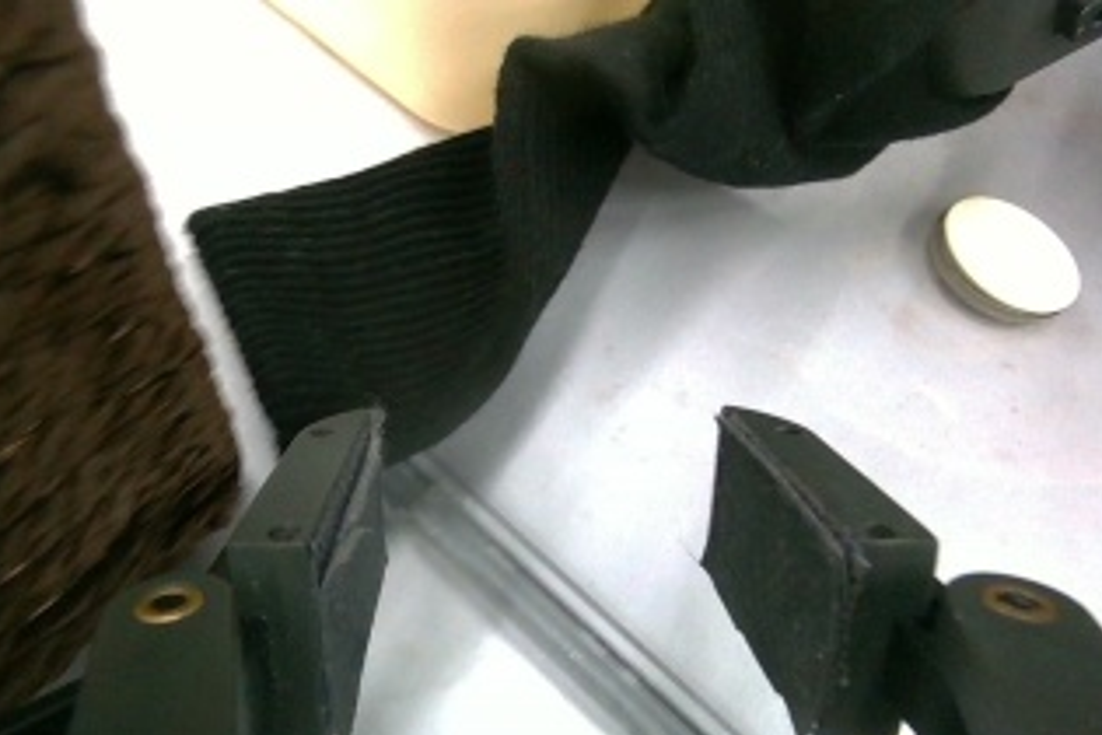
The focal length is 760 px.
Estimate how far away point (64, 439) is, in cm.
8.2
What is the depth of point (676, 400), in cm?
16.0
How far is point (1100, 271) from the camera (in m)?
0.196
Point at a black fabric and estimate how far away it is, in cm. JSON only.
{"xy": [386, 271], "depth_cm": 15.1}
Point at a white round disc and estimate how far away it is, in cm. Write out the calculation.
Pixel: (1009, 264)
Edges: (943, 228), (1074, 294)
Size in pixels = √((1074 - 943)² + (294 - 228)²) = 147 px
Physical size ≈ 3.5 cm
Distance = focal length · physical size / size in pixels = 760 · 3.5 / 147 = 18.1 cm
